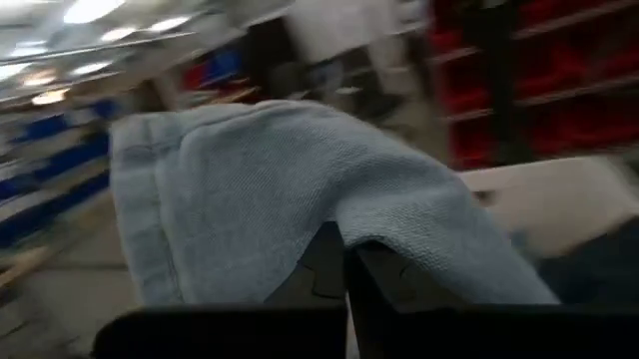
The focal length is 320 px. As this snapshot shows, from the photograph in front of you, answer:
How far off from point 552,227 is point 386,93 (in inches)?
123.27

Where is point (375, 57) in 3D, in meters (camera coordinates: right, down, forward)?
(0.551, -1.288, 3.303)

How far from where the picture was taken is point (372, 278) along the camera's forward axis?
0.070 m

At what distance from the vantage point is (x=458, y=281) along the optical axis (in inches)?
3.24

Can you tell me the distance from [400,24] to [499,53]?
3062 mm

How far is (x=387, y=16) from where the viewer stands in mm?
3188

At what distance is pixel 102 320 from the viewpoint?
2.377 metres

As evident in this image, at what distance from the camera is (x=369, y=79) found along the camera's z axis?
11.012 ft

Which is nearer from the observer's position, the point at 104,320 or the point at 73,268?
the point at 104,320

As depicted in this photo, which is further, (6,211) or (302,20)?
(302,20)

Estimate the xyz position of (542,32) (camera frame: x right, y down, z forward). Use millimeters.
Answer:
(1087, -743, 1576)

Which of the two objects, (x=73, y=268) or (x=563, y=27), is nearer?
(x=563, y=27)

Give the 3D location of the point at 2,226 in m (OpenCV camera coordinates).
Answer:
(-2.254, 0.311, 2.260)

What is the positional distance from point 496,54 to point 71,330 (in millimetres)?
3104

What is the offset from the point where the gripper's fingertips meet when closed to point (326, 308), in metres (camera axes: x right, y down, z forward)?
(-0.010, -0.005, -0.073)

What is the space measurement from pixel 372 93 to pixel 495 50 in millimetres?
2990

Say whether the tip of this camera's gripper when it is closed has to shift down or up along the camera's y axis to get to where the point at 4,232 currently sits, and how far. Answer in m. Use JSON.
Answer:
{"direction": "down", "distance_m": 0.336}

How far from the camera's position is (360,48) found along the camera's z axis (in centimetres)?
332.1

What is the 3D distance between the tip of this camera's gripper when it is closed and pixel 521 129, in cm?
51.3

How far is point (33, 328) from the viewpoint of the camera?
2.181m

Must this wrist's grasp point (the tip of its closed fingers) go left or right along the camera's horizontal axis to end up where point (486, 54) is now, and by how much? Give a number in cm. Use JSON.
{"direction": "right", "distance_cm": 23.3}

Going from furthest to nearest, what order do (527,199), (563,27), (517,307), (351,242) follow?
(563,27)
(527,199)
(351,242)
(517,307)

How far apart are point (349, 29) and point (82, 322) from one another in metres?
3.502

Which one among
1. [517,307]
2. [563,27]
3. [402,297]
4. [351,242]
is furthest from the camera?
[563,27]

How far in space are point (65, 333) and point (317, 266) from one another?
311.6 cm

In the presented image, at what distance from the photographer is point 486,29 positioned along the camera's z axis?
0.454 m

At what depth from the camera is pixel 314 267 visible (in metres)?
0.072
